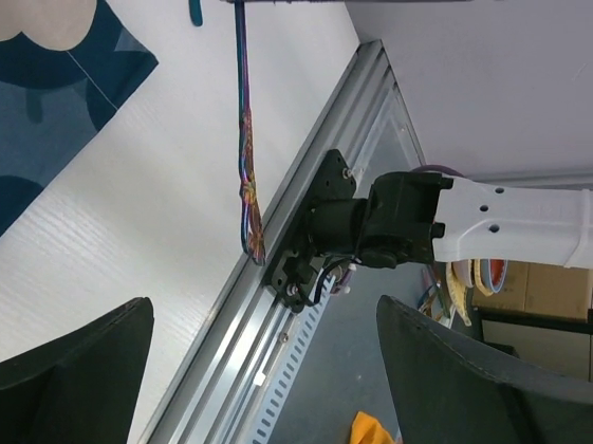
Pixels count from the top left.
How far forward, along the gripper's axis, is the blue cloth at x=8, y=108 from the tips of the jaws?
Around 136 mm forward.
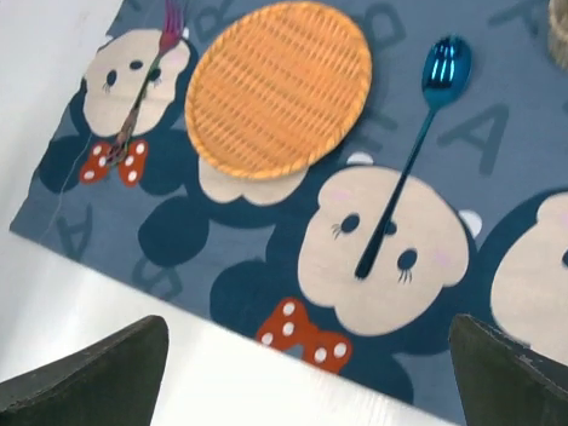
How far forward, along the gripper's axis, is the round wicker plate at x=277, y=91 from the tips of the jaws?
Around 321 mm forward.
